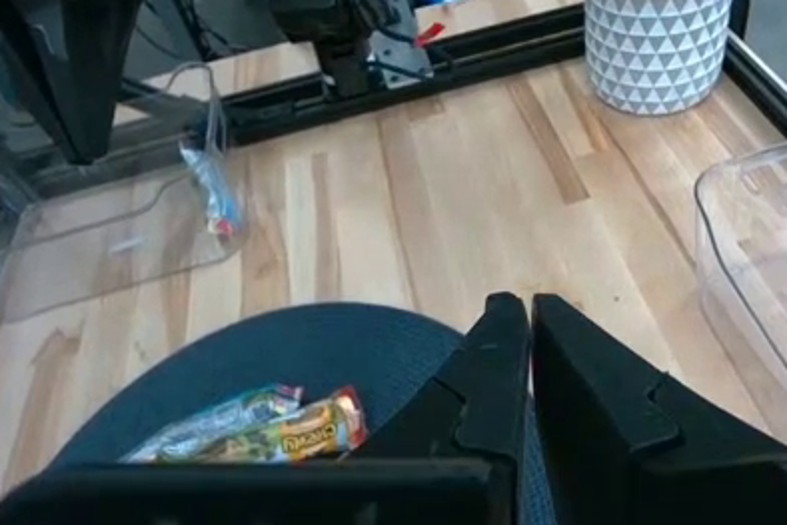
the green bar at 250,426 left or right of hand ... left
the green bar at 250,426 depth along approach from the gripper tips (cm) ... 23.4
